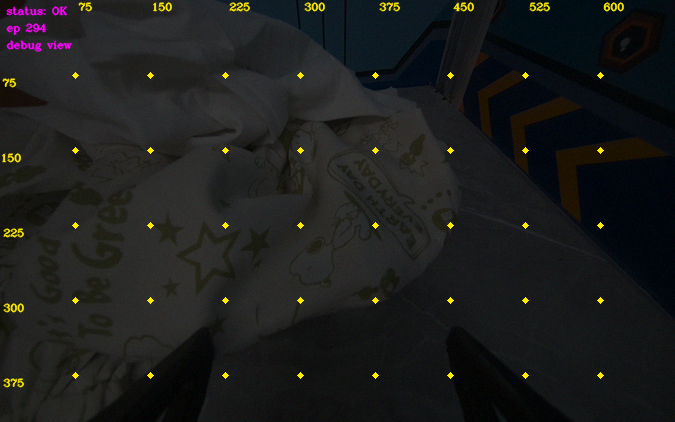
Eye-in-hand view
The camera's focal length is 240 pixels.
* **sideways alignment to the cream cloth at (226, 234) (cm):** 4.1 left
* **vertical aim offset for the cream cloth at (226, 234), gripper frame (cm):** 3.4 up
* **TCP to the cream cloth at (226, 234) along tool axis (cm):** 2.0
